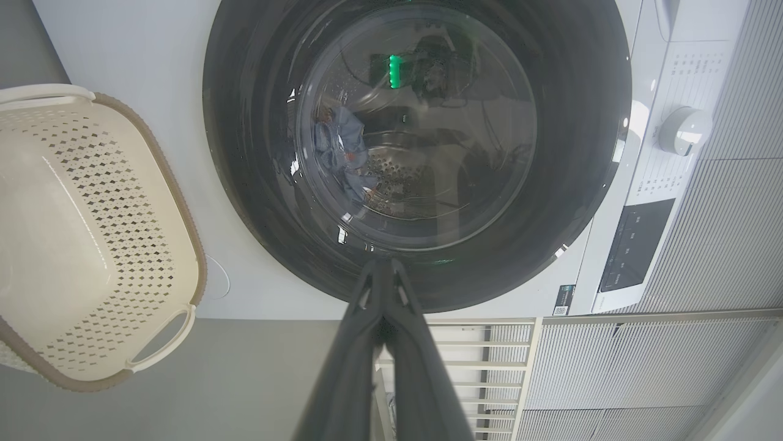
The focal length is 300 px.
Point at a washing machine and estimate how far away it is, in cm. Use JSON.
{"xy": [463, 138], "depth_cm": 38.5}
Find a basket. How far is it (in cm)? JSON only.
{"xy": [104, 270], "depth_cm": 42.9}
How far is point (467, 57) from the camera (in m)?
0.342
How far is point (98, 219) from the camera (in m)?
0.413
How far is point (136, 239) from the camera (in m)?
0.430
